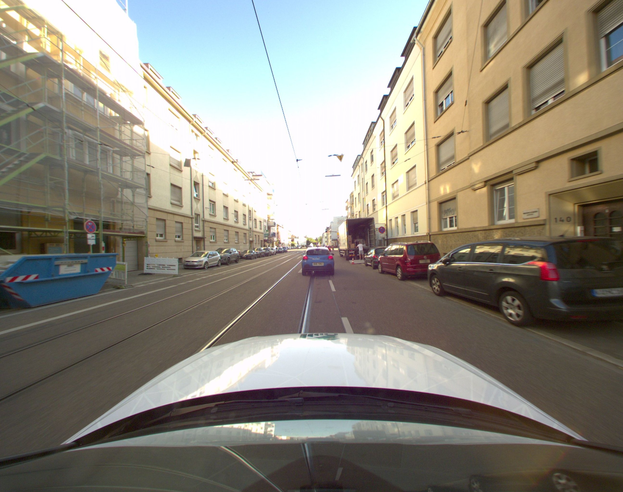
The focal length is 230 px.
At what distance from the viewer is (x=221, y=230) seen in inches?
1195

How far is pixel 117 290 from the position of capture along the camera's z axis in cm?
941

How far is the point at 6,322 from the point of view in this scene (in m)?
5.45

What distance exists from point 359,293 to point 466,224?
7865 mm

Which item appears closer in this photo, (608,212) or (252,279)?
(608,212)

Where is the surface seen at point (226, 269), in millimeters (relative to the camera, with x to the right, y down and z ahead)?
(-6711, 1810, 17426)

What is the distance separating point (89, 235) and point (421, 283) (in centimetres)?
1722

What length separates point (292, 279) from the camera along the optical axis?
422 inches

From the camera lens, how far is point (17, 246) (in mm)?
10006

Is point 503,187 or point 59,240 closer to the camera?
point 503,187

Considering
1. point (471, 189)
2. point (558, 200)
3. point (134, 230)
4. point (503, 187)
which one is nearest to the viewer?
point (558, 200)

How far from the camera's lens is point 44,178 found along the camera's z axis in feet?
35.5

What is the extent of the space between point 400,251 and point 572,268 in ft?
21.4

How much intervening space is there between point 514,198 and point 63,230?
18.2 m

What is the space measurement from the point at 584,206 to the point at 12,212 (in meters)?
19.7

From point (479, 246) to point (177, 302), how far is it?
796 centimetres

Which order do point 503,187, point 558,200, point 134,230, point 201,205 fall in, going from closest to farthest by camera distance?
point 558,200
point 503,187
point 134,230
point 201,205

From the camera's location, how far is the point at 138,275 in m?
14.1

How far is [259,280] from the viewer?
10.4 meters

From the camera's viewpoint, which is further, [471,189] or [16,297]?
[471,189]

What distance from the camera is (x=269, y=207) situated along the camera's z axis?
62.8 metres

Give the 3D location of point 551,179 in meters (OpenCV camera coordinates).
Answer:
(7.43, -2.04, 7.34)

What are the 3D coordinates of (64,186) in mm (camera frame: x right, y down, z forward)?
(-12026, -2752, 11162)
